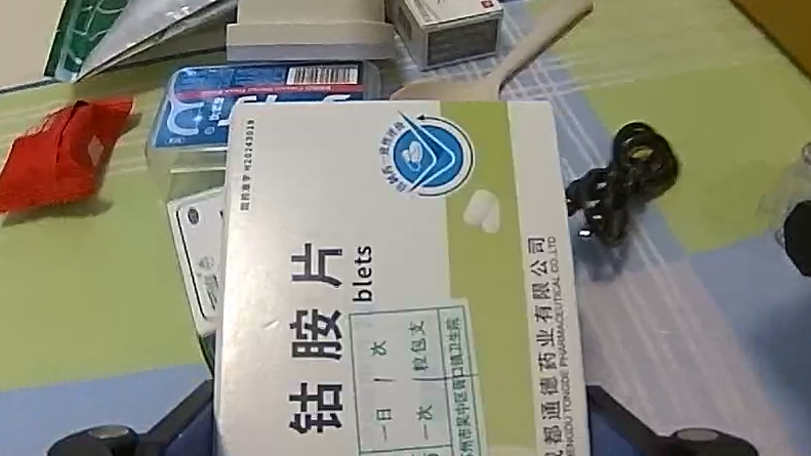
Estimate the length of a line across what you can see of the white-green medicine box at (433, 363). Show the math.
Physical size: about 6.7 cm
Edge pixels: (217, 361), (581, 365)
Apparent size = sqrt((581 - 217)^2 + (365 - 361)^2) = 364 px
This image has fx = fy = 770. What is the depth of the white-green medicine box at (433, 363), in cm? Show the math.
Distance from the camera = focal length * physical size / apparent size = 770 * 6.7 / 364 = 14.2 cm
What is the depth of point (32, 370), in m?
0.24
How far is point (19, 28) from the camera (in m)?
0.37
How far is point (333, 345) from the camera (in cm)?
13.9
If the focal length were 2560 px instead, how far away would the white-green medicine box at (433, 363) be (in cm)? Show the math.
Distance from the camera = focal length * physical size / apparent size = 2560 * 6.7 / 364 = 47.1 cm
